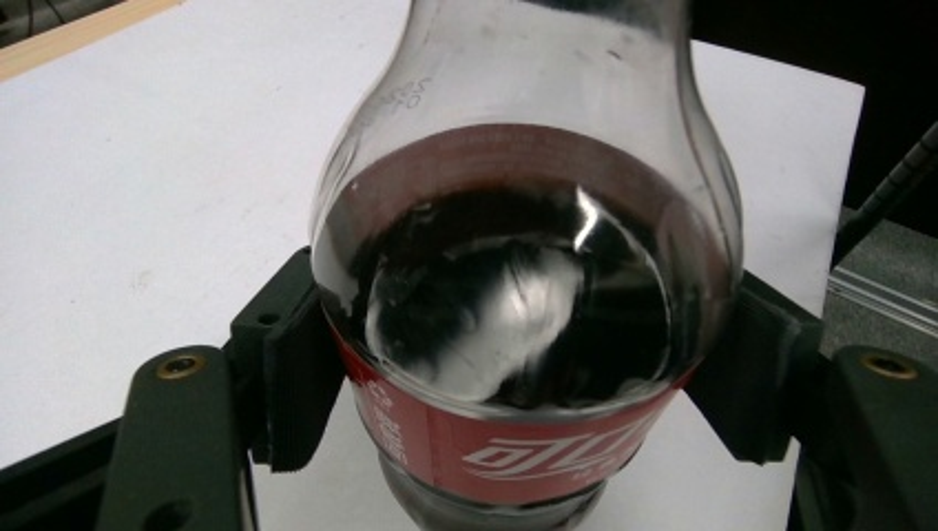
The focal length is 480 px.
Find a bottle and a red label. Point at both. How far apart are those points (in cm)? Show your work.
Bottle: pixel (525, 231), depth ≈ 6.7 cm
Red label: pixel (498, 461), depth ≈ 7.4 cm
Difference in the image plane ≈ 3.5 cm
Depth difference = 7.4 - 6.7 = 0.7 cm
Straight-line distance = √(difference in the image plane² + depth difference²) = √(3.5² + 0.7²) = 3.6 cm
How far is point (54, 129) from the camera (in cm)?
29.1
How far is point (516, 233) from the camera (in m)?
0.067
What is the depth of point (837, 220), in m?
0.267
